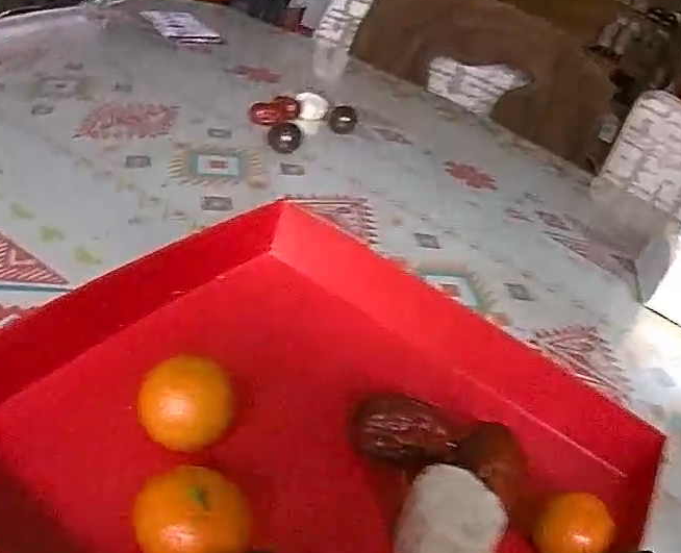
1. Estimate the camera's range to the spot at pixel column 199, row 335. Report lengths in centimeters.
Depth: 28.1 centimeters.
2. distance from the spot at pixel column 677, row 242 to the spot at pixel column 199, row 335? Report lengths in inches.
About 14.3 inches, straight-line.
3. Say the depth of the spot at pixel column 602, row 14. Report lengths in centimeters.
Roughly 332.4 centimeters.
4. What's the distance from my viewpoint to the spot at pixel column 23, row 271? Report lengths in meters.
The depth is 0.288 meters.
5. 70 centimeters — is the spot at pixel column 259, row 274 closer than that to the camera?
yep
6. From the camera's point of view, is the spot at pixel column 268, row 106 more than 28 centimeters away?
yep
